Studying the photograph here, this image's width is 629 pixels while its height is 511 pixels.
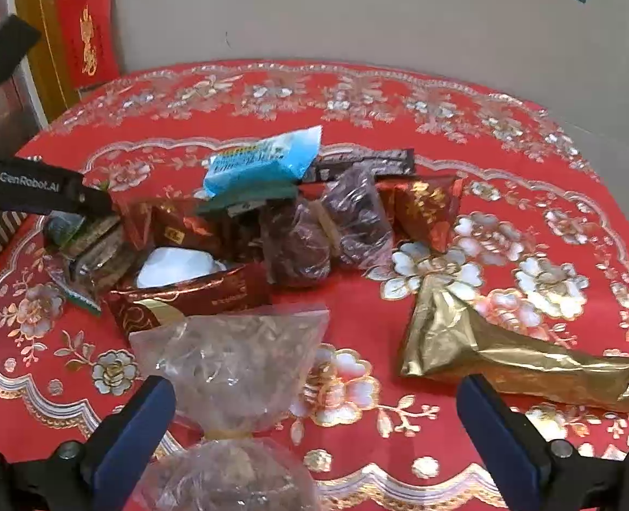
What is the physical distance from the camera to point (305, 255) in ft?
0.57

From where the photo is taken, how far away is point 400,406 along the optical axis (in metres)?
0.14

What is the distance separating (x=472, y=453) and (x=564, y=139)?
47.5cm

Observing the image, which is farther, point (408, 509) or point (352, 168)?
point (352, 168)

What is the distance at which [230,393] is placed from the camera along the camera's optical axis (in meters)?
0.11

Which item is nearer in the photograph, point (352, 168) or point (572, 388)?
point (572, 388)

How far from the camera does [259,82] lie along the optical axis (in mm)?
424

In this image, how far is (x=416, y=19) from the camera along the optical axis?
429 millimetres

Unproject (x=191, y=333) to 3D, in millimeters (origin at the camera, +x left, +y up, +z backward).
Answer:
(50, -31, -127)

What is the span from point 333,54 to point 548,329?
20.79 inches

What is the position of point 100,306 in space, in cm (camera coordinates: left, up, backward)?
(13.4, -3.0, -17.6)

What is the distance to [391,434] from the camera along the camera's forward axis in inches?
5.32

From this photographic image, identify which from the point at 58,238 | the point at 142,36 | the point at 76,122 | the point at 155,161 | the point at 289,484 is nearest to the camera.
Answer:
the point at 289,484

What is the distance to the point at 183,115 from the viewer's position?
0.35 metres

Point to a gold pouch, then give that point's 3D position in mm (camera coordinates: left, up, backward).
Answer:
(520, 359), at (-96, -47, -128)

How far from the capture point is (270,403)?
0.377 feet

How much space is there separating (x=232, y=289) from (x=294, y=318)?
3.6cm

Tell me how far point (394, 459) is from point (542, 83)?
0.64 m
